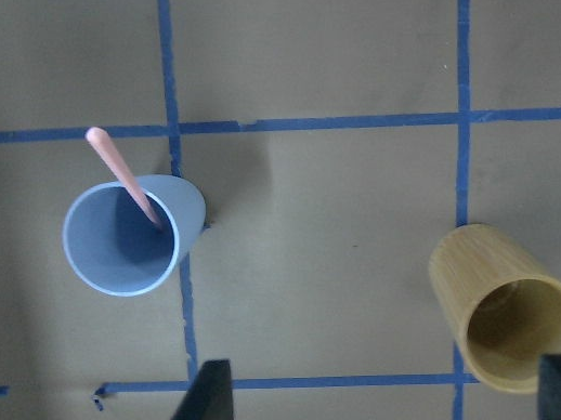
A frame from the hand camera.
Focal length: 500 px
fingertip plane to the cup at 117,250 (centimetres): 22.5
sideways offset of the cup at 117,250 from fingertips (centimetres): left: 18.7
